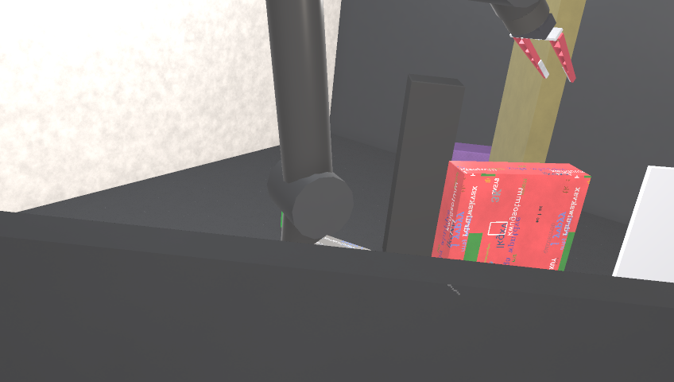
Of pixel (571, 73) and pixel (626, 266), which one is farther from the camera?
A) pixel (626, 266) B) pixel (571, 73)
A

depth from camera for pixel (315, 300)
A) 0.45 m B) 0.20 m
B

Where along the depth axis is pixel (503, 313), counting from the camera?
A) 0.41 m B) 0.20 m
B

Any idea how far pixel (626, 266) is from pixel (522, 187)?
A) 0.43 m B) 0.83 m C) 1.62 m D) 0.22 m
B

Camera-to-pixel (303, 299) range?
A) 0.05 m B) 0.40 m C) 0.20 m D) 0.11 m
C

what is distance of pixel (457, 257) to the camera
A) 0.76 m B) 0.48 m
A

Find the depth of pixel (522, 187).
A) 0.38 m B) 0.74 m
B

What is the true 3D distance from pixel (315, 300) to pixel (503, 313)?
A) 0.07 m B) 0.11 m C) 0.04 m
A

